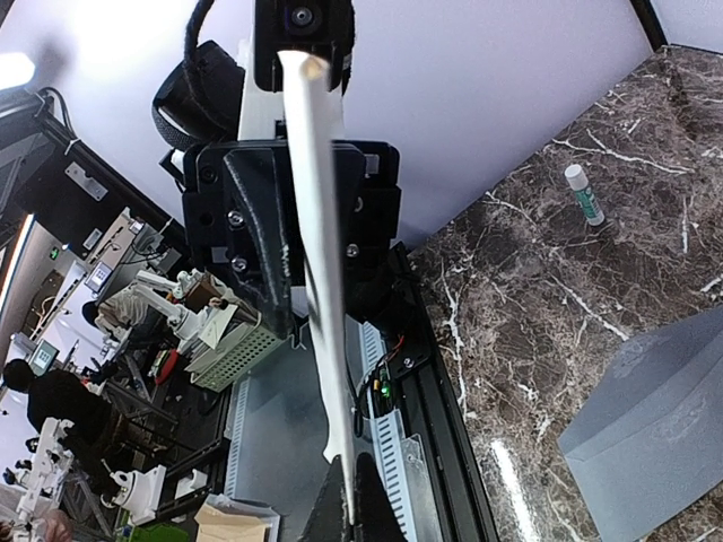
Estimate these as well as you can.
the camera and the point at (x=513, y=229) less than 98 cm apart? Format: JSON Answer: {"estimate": true}
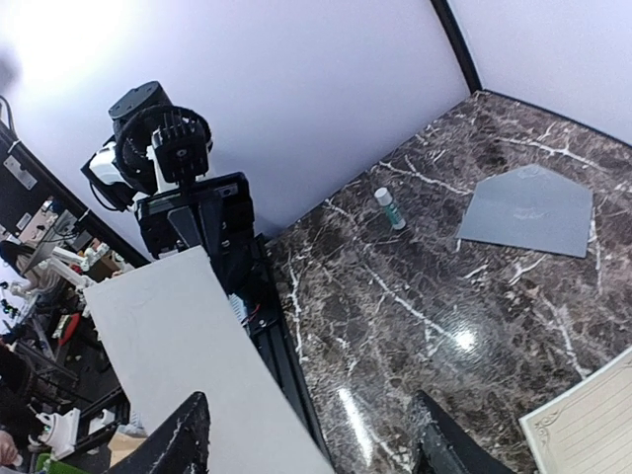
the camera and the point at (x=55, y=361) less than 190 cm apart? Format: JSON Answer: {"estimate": false}
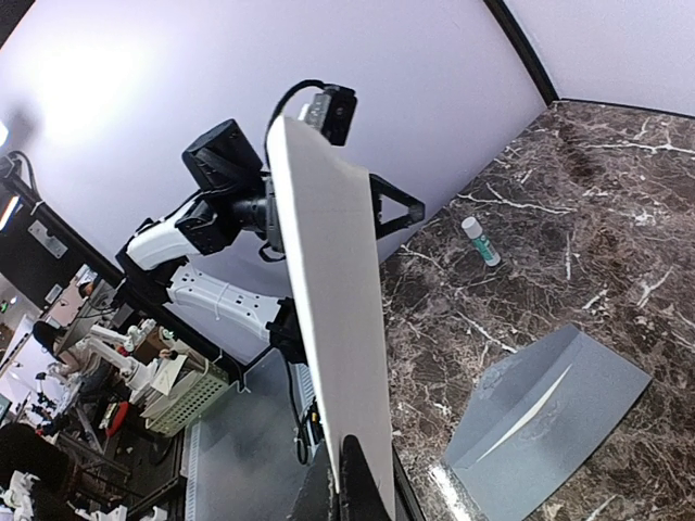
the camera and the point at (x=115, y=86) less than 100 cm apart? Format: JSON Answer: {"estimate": true}
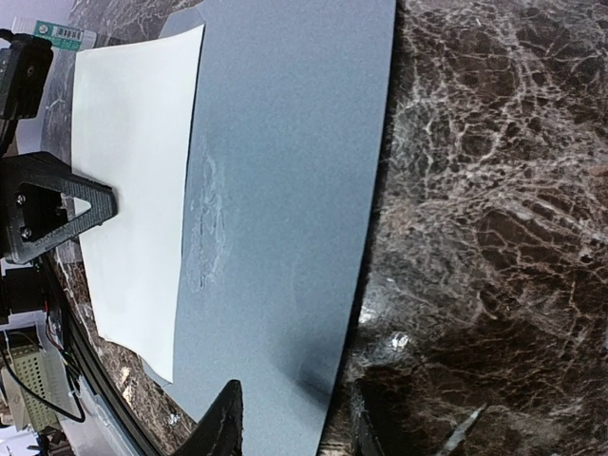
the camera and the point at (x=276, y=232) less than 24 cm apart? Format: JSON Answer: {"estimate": true}
